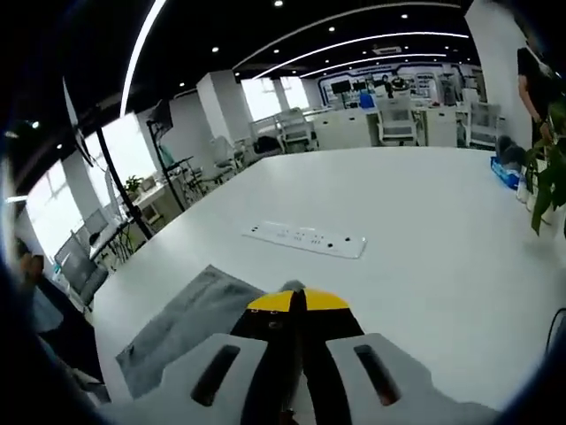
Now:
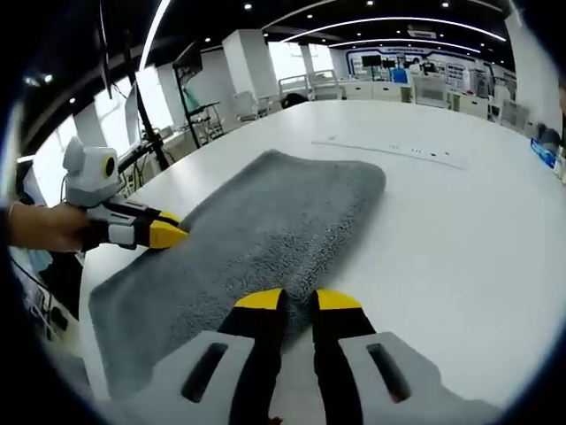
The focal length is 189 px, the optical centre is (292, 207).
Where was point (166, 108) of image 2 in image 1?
[148, 155]
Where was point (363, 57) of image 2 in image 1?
[333, 85]
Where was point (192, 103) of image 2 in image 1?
[167, 159]
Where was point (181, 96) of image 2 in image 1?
[157, 152]
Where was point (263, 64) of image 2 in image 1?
[237, 104]
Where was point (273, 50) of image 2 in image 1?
[247, 87]
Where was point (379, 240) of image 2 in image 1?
hidden
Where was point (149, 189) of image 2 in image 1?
[135, 264]
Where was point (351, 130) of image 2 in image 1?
[277, 214]
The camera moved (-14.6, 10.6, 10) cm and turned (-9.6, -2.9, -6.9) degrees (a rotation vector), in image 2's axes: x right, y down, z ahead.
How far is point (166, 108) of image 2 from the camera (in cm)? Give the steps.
Same point in image 1: (148, 155)
Lens distortion: too large to triangulate
Depth: about 322.6 cm
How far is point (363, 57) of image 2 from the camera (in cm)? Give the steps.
Same point in image 1: (333, 85)
Lens distortion: too large to triangulate
Depth: about 394.3 cm
